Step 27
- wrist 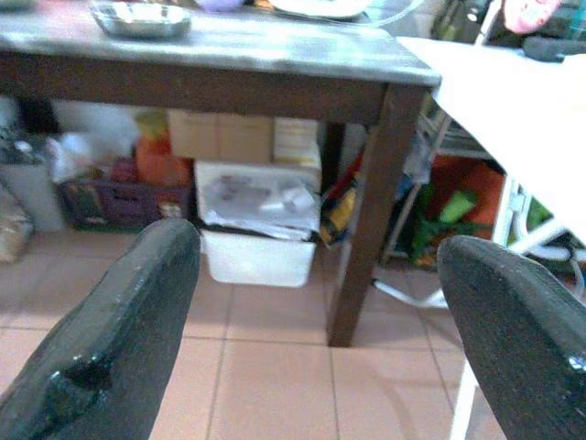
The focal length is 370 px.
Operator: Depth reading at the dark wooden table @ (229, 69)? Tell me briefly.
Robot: Around 56.0 centimeters.
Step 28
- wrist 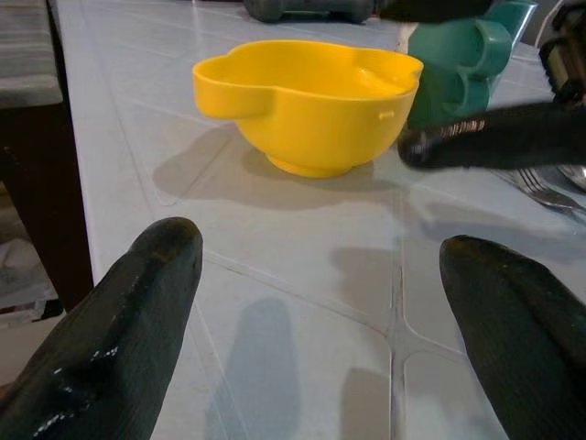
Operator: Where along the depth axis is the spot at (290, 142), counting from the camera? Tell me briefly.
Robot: Maybe 18.9 centimeters.
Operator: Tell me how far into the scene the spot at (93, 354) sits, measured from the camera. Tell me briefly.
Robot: Estimated at 5.6 centimeters.
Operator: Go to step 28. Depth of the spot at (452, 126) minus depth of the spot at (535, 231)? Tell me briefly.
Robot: Close to -7.1 centimeters.
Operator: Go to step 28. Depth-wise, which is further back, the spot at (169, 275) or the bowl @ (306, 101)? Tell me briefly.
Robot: The bowl @ (306, 101) is farther.
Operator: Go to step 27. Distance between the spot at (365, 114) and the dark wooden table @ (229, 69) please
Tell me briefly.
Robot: ~22.8 centimeters
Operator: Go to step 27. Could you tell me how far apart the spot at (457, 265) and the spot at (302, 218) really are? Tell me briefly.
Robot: Around 90.8 centimeters.
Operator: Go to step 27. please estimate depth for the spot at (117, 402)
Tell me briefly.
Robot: It's roughly 6.0 centimeters from the lens.
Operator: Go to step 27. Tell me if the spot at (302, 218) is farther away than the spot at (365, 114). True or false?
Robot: true
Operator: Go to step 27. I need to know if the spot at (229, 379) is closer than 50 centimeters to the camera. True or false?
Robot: false
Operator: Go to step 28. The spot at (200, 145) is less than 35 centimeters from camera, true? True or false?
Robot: true
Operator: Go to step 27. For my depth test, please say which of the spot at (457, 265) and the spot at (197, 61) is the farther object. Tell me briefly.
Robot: Probably the spot at (197, 61).
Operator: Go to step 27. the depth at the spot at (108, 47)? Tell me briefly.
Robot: Maybe 51.3 centimeters.
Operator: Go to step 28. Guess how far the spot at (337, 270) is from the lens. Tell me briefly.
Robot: About 16.4 centimeters from the camera.
